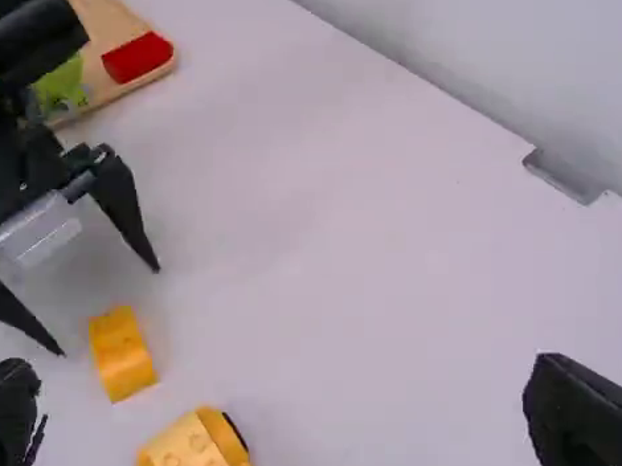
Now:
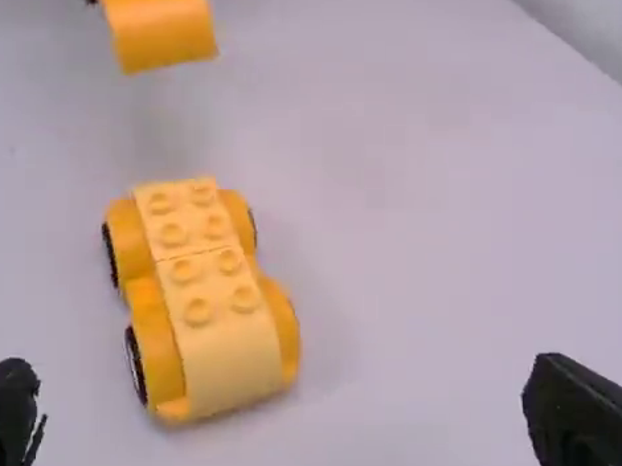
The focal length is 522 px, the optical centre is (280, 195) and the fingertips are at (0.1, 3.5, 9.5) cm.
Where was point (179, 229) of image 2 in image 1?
out of view
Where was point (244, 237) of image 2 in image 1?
[234, 459]
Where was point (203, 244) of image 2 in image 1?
out of view
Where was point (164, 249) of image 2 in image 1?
out of view
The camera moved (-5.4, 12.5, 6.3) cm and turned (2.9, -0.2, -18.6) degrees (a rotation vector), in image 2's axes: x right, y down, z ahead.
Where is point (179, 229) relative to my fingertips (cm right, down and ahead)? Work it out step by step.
Match in image 1: out of view, so can't triangulate
Estimated depth ~ 19.6 cm
Right of the camera = (x - centre x) * depth / focal length = (179 - 280) * 19.6 / 522 = -3.8 cm
Down from the camera = (y - centre y) * depth / focal length = (229 - 195) * 19.6 / 522 = 1.3 cm
From the fingertips = (right, down, depth) - fingertips = (-3.8, 1.3, 19.6) - (0.1, 3.5, 9.5) = (-3.9, -2.2, 10.1) cm
If I closed now, would that point be between the fingertips? no
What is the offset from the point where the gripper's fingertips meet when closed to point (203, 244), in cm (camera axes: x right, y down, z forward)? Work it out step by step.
Match in image 1: out of view, so can't triangulate
Estimated depth ~ 19.5 cm
Right of the camera = (x - centre x) * depth / focal length = (203 - 280) * 19.5 / 522 = -2.9 cm
Down from the camera = (y - centre y) * depth / focal length = (244 - 195) * 19.5 / 522 = 1.8 cm
From the fingertips = (right, down, depth) - fingertips = (-2.9, 1.8, 19.5) - (0.1, 3.5, 9.5) = (-3.0, -1.7, 10.0) cm
If I closed now, would that point be between the fingertips? no
